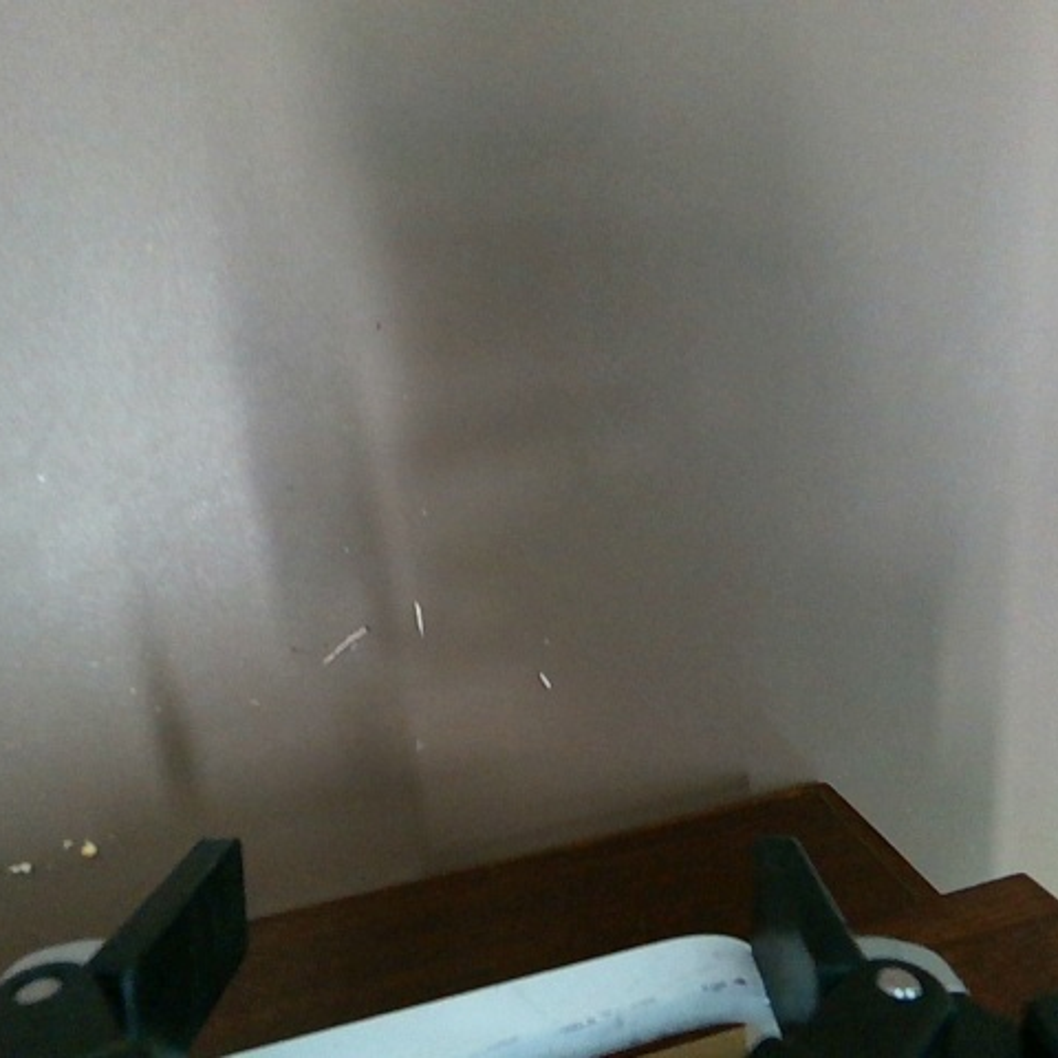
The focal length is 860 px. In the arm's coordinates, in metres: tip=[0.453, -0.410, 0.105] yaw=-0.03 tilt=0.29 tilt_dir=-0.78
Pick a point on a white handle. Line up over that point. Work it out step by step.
White handle: pixel (565, 1010)
Where the gripper would land: (439, 635)
Offset right in the image ≈ 0.006 m
Offset up in the image ≈ -0.006 m
Image right, in the arm's axes = (cos(yaw), sin(yaw)) = (cos(-0.03), sin(-0.03)) = (1.000, -0.030)
Image up, in the arm's axes = (-sin(yaw), cos(yaw)) = (0.030, 1.000)
Move = offset right × image right + offset up × image up = 0.006 × (1.000, -0.030) + (-0.006) × (0.030, 1.000) = (0.006, -0.006) m
Target = tip + move = (0.453, -0.410) + (0.006, -0.006) = (0.459, -0.416) m
Length of the move = √(0.006² + (-0.006)²) = 0.008 m
Lined up before moving (within 0.02 m)? 0.008 < 0.02, so yes
